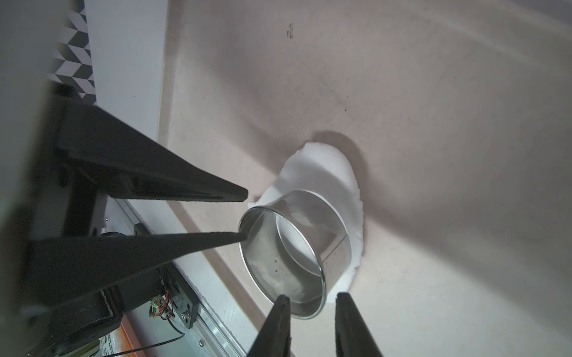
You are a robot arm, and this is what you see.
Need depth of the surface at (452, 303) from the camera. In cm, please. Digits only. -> 11.3
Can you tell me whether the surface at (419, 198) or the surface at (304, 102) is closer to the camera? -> surface at (419, 198)
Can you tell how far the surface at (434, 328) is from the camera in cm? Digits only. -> 12.0
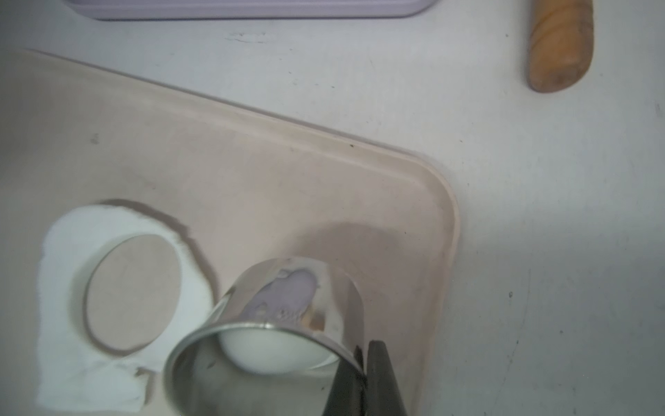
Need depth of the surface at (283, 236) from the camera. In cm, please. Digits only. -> 14.0
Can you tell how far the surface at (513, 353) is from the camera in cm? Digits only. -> 11.9
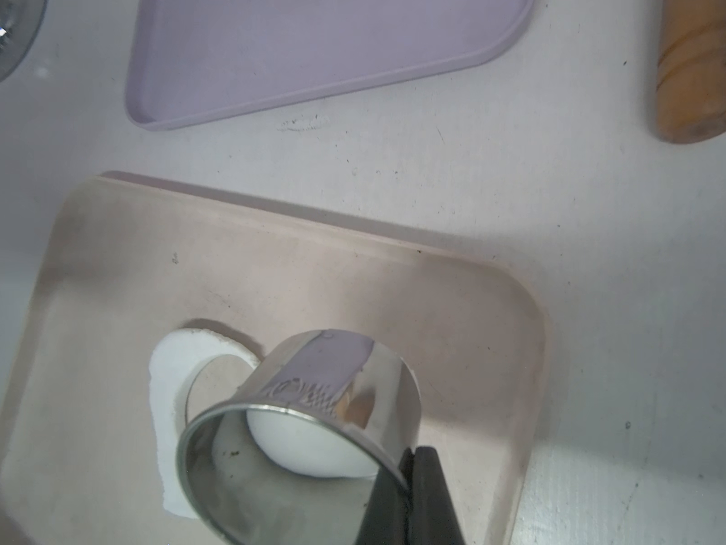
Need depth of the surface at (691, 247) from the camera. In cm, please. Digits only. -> 12.0
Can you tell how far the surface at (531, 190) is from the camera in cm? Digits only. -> 14.5
